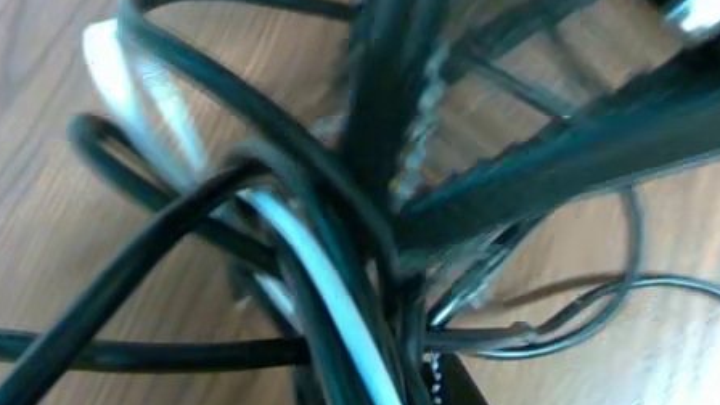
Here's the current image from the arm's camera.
The camera sees the spot at column 445, row 232 at a depth of 3.3 inches.
From where the picture was taken, the spot at column 695, row 235 is about 8.3 inches away.
Looking at the spot at column 166, row 15 and the spot at column 381, row 204, the one further back is the spot at column 166, row 15.
Between the spot at column 187, row 386 and the spot at column 685, row 392, the one closer to the camera is the spot at column 685, row 392.
